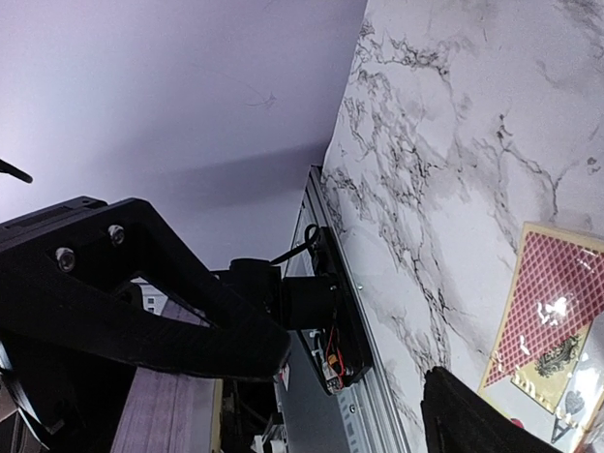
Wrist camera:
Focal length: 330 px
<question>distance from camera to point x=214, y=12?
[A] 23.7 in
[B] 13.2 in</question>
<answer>B</answer>
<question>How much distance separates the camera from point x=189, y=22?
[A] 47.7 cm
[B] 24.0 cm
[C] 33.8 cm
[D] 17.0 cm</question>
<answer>C</answer>
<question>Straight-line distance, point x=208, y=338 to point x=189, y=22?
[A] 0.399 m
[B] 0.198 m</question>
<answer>A</answer>
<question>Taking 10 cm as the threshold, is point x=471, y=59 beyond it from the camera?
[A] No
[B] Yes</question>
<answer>B</answer>
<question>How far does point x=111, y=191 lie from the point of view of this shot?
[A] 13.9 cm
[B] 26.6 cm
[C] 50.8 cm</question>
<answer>C</answer>
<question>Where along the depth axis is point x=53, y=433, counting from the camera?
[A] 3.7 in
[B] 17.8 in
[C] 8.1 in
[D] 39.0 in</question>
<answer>A</answer>
